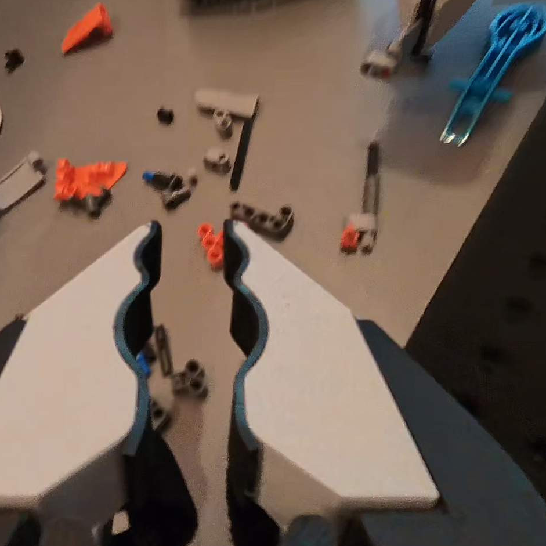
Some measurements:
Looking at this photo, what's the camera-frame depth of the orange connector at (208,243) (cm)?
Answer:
Approximately 23.2 centimetres.
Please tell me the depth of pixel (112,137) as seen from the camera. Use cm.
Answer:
27.7 centimetres from the camera.
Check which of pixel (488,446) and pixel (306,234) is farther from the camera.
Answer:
It would be pixel (306,234).
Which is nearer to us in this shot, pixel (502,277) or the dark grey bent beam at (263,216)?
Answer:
Going with pixel (502,277).
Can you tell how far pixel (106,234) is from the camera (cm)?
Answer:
The depth is 24.4 centimetres.
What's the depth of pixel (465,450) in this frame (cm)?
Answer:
The depth is 7.5 centimetres.
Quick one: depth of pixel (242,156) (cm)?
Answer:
Estimated at 25.8 centimetres.
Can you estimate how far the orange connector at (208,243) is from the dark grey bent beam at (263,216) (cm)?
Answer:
approx 3.0 centimetres
